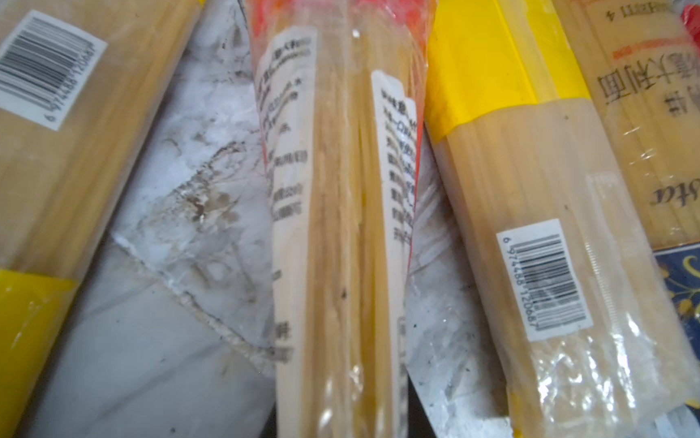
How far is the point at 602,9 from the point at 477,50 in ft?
0.26

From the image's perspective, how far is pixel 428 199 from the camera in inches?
5.51

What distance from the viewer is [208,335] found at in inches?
4.59

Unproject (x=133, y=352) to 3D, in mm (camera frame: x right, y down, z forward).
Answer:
(-91, 52, 113)

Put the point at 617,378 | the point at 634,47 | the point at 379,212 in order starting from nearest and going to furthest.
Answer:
the point at 379,212, the point at 617,378, the point at 634,47

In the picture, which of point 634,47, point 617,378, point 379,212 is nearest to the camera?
point 379,212

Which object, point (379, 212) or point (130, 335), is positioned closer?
point (379, 212)

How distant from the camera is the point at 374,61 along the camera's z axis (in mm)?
79

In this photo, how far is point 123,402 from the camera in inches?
4.26

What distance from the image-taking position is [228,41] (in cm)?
15.2

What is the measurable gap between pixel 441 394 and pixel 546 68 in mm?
143

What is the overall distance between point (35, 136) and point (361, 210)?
4.76 inches

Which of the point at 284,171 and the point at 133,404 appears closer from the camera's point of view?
the point at 284,171

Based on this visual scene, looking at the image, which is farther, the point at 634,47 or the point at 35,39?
the point at 634,47

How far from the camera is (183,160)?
0.13 metres

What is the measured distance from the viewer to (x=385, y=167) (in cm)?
6.6

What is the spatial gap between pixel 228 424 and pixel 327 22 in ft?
0.47

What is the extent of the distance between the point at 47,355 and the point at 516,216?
0.19 meters

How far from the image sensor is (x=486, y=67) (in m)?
0.12

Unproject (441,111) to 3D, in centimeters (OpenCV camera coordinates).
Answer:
(4.2, -4.6, 12.6)

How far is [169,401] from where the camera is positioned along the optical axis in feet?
0.36

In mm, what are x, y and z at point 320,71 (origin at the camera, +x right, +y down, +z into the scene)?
(-8, -37, 75)

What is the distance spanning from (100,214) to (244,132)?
2.67 inches
